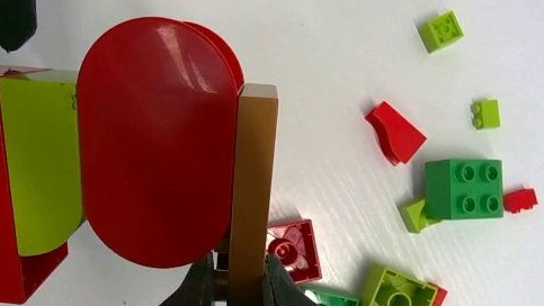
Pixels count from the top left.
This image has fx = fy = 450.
Query: Looking at the picture, what's the actual width of the red lego located at (400, 138) (m)? Just the number.
Result: 0.021
Query: How far from the green brick located at (462, 186) is the red lego located at (400, 138) (m)? Just the number.
Result: 0.040
Query: Edge to edge, how wide is the green brick located at (462, 186) (m)? Just the number.
Result: 0.039
Query: How long does the red lego located at (400, 138) measure from end to end (m)? Just the number.
Result: 0.033
